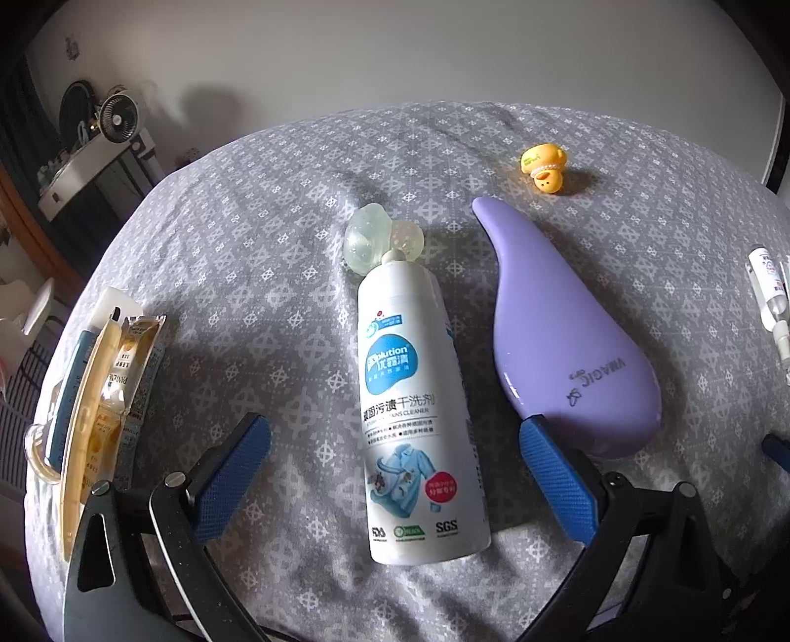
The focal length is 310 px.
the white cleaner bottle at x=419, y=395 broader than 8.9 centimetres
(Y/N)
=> N
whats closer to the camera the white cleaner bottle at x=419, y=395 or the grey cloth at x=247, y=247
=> The white cleaner bottle, by the look of it.
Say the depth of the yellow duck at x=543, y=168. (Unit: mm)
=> It's 201 millimetres away.
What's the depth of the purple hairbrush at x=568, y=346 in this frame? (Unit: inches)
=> Maybe 4.3 inches.
